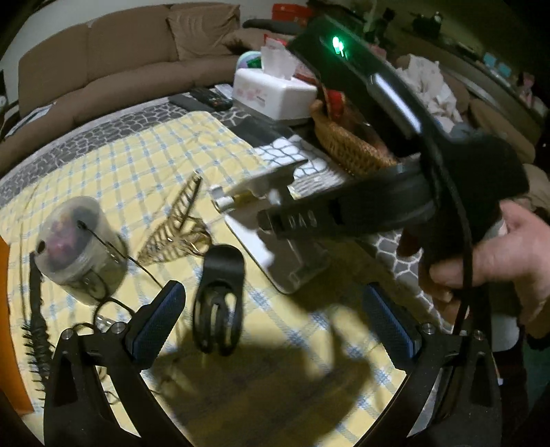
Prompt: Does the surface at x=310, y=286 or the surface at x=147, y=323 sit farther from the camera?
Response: surface at x=310, y=286

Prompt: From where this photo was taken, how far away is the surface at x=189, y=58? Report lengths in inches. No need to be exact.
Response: 42

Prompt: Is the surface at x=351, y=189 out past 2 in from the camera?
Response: Yes.

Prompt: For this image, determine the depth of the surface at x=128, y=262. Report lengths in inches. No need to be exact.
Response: 7

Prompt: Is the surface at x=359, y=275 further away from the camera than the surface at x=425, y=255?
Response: Yes.

